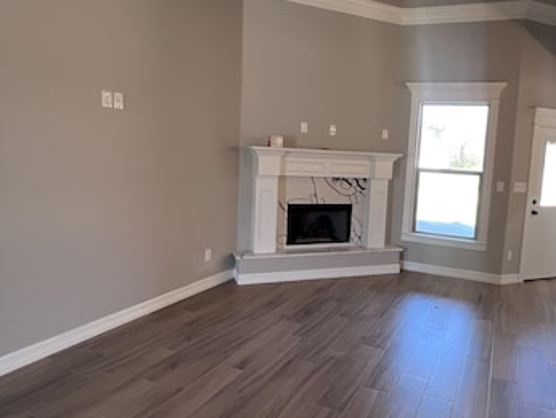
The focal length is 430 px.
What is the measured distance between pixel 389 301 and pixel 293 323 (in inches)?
45.2

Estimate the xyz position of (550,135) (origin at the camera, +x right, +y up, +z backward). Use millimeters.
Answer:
(3397, 912, -4776)

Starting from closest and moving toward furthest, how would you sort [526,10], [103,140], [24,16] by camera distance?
[24,16], [103,140], [526,10]

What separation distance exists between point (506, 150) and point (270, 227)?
295cm

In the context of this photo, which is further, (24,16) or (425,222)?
(425,222)

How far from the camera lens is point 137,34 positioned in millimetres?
3556

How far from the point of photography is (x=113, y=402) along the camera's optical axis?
269cm

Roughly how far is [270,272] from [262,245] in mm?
321

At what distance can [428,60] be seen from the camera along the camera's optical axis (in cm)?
502

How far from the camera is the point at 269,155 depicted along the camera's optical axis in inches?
186

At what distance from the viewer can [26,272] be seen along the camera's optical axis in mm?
3073

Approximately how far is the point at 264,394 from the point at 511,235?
3708 mm

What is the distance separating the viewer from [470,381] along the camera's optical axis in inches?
109

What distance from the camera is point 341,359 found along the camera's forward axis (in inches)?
123

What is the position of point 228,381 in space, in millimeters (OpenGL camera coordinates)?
(-281, -1102, -2867)

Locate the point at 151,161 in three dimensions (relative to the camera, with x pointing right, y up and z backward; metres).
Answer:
(-1.03, 0.41, -3.85)

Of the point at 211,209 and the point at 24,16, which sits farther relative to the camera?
the point at 211,209

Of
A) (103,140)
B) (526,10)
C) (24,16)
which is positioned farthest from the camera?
(526,10)

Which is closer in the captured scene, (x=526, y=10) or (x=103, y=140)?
(x=103, y=140)

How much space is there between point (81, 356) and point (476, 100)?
4672 millimetres

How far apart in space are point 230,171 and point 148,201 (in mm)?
1173

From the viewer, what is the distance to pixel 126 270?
3779 mm

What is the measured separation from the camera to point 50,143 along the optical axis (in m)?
3.09
